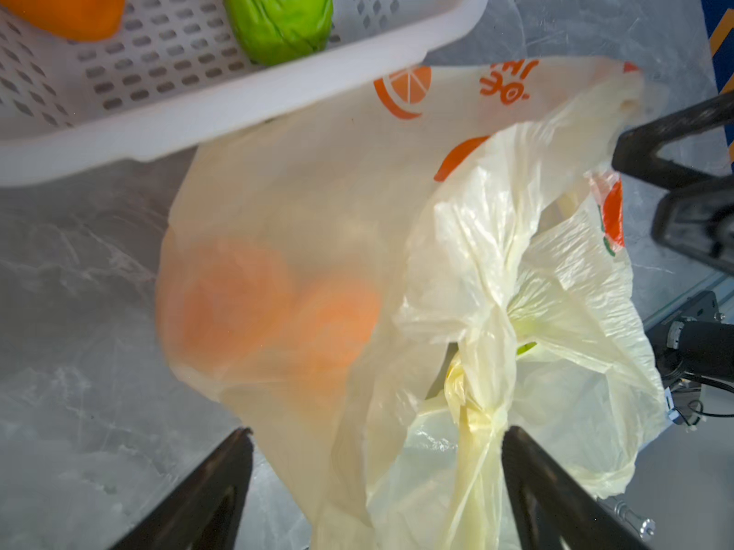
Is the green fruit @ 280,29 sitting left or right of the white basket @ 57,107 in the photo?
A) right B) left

A

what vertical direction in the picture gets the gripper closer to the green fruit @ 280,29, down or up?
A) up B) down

A

